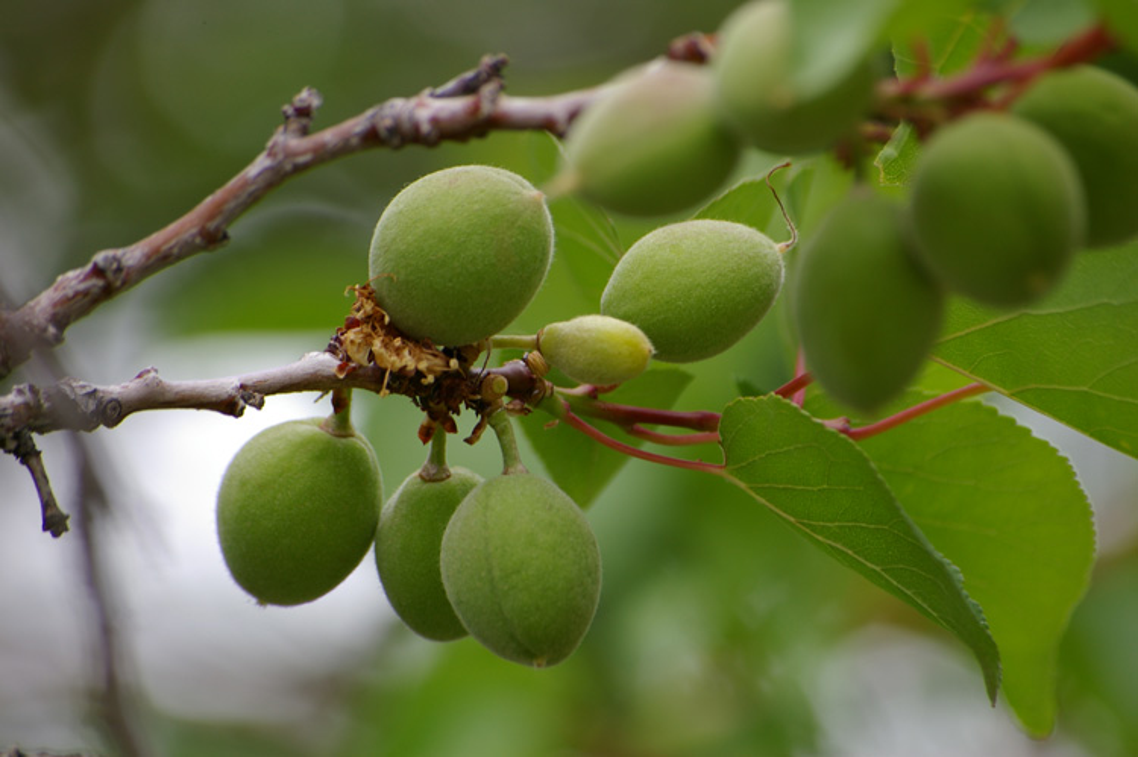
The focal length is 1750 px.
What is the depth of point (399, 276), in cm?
22.5
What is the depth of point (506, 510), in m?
0.223
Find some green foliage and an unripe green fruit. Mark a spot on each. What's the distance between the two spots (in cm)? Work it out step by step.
Green foliage: pixel (847, 513), depth ≈ 23.1 cm
Unripe green fruit: pixel (865, 304), depth ≈ 17.8 cm
Difference across the image ≈ 2.6 cm
Depth difference = 23.1 − 17.8 = 5.3 cm
Distance = √(difference across the image² + depth difference²) = √(2.6² + 5.3²) = 5.9 cm
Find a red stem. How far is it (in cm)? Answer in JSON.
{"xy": [633, 449], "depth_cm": 25.9}
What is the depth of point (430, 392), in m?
0.237
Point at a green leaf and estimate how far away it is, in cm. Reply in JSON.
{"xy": [999, 533], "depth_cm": 27.1}
